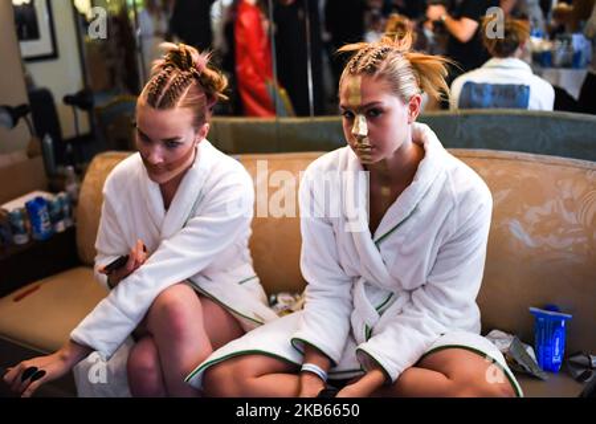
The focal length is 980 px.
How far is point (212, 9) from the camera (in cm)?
330.2
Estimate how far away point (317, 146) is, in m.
3.026
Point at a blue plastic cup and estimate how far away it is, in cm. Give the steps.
Position in the image: (550, 337)
Endpoints: (547, 306), (552, 371)
Span in pixels = sqrt((552 - 547)^2 + (371 - 306)^2) = 65 px
True span: about 17.0 cm
Depth = focal length * true span / span in pixels = 980 * 17.0 / 65 = 256.3 cm
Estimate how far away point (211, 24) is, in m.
3.258
